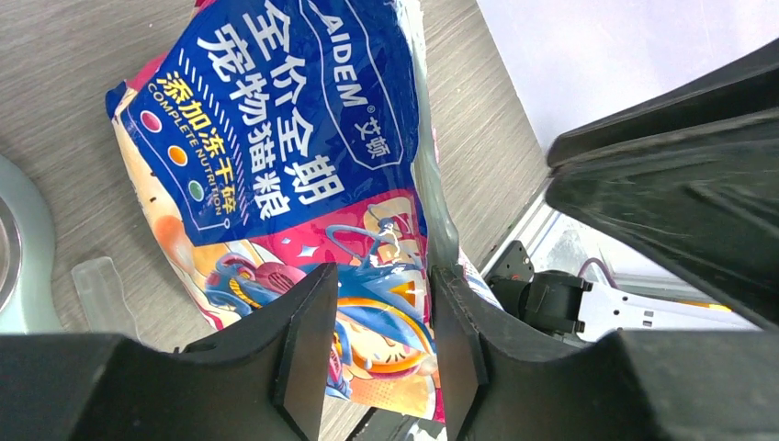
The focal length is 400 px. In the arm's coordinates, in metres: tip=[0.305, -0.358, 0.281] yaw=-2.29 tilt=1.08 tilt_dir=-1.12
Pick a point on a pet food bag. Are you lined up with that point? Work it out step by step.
Pet food bag: at (271, 119)
Where the gripper would land if lowered straight down: (213, 259)
Error right in the picture ~ -0.026 m, after correcting for the viewing angle (in raw pixels, the point is right of the landing spot)
Error up in the picture ~ 0.065 m
Picture right, in the arm's axes = (cos(yaw), sin(yaw)) = (cos(-2.29), sin(-2.29)) = (-0.659, -0.752)
Picture up, in the arm's axes = (-sin(yaw), cos(yaw)) = (0.752, -0.659)
Move = error right * picture right + error up * picture up = -0.026 * (-0.659, -0.752) + 0.065 * (0.752, -0.659) = (0.066, -0.023) m
New position = tip + move = (0.305, -0.358) + (0.066, -0.023) = (0.371, -0.381) m
Distance to move = sqrt(0.066**2 + (-0.023)**2) = 0.070 m
Lined up (within 0.02 m)? 0.070 >= 0.02, so no
